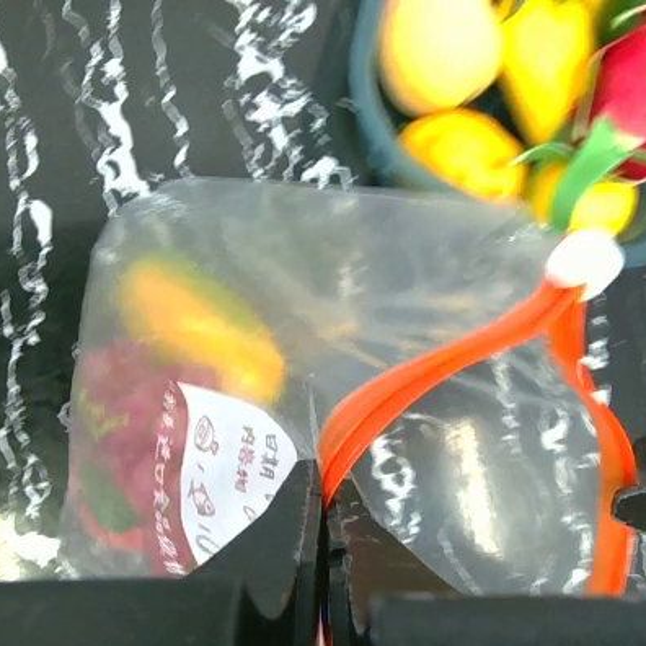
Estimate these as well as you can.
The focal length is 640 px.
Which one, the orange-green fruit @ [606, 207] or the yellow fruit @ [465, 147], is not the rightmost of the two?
the yellow fruit

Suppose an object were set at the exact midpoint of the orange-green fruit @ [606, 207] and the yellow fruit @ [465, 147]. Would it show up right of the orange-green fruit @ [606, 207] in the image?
no

